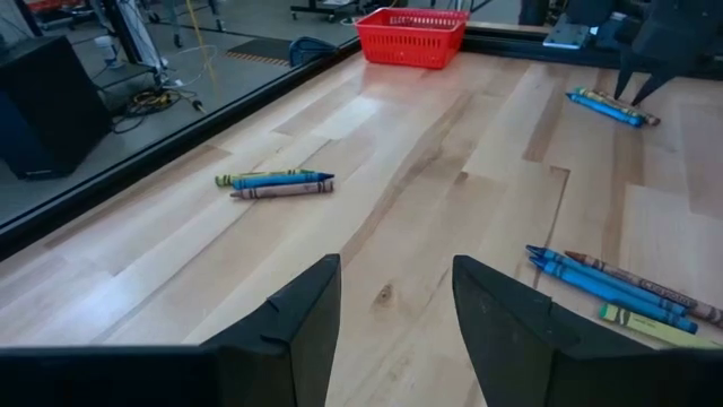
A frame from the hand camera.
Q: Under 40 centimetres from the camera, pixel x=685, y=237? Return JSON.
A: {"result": true}
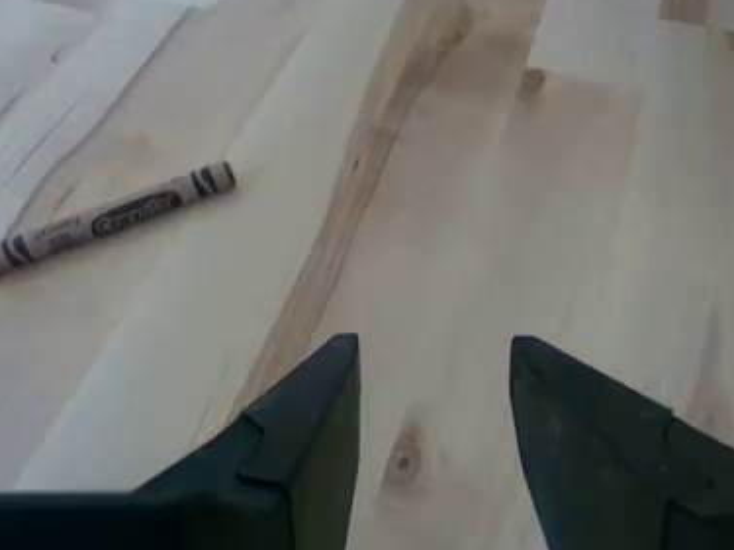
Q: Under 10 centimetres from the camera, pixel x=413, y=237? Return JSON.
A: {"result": false}
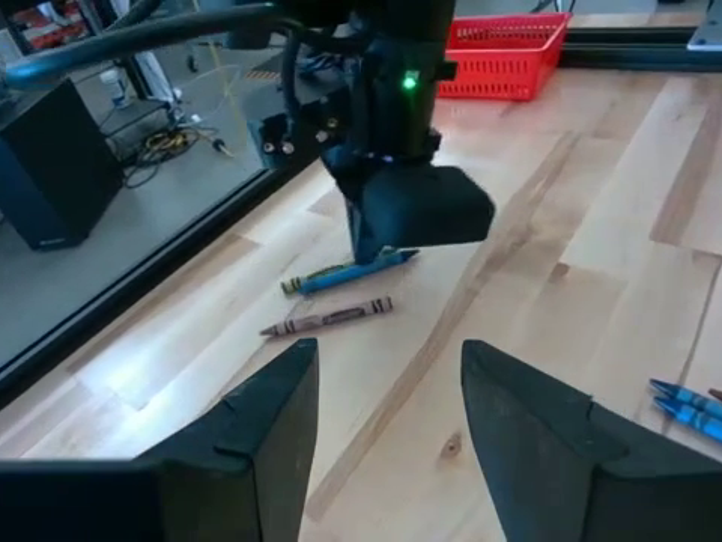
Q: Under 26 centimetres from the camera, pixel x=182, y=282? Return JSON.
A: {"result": false}
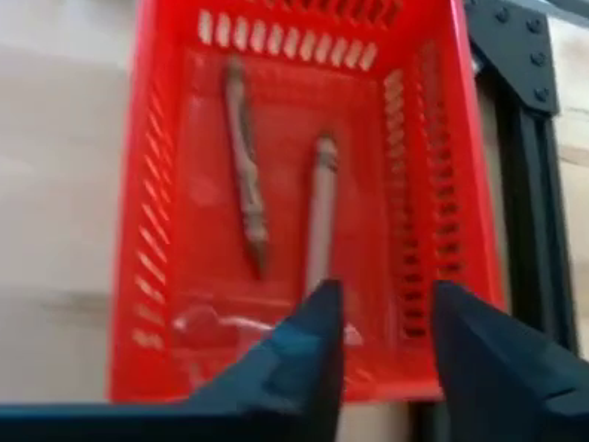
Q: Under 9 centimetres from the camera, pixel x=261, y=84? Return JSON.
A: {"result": false}
